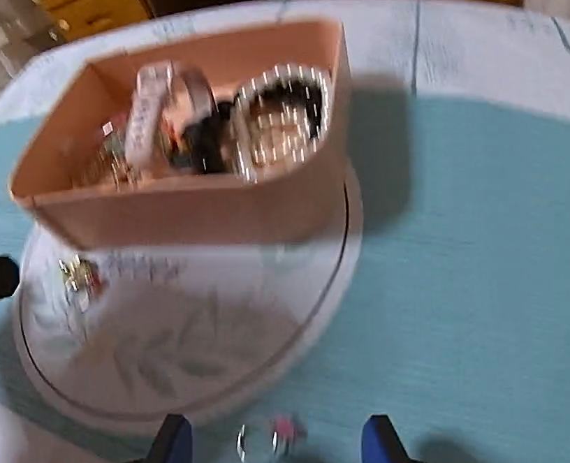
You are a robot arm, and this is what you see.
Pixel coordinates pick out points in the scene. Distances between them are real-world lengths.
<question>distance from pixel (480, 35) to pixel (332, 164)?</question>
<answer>~18.9 cm</answer>
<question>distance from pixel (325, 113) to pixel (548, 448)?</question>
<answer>~15.4 cm</answer>
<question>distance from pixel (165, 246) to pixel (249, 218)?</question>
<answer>~5.5 cm</answer>
